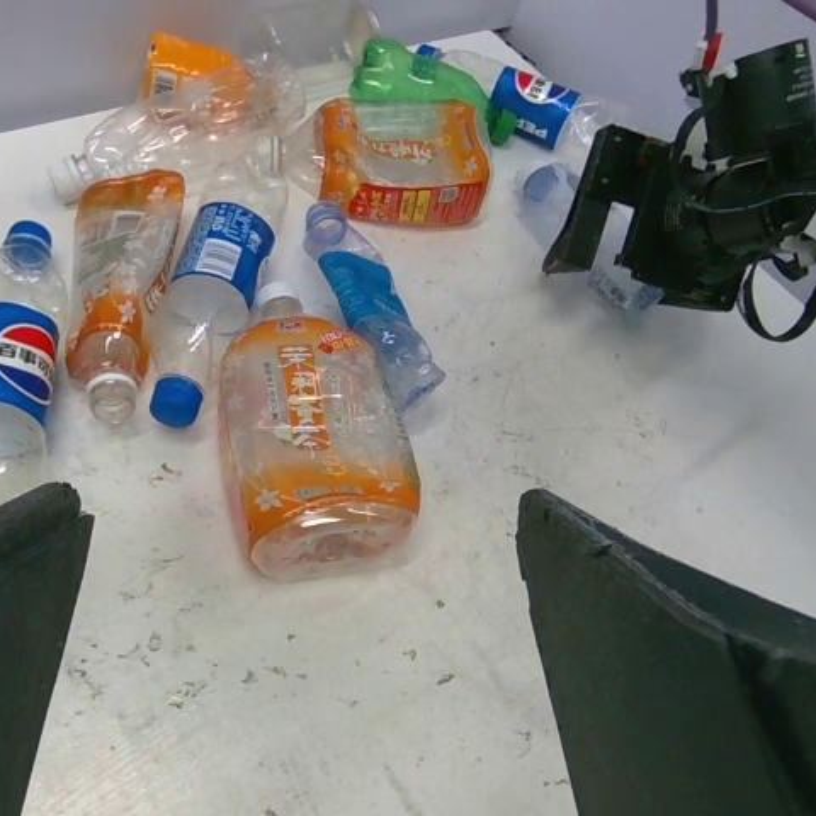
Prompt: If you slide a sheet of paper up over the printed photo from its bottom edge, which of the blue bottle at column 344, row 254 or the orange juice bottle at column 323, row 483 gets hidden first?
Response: The orange juice bottle

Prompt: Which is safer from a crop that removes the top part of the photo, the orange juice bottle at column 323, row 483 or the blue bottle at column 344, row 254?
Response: The orange juice bottle

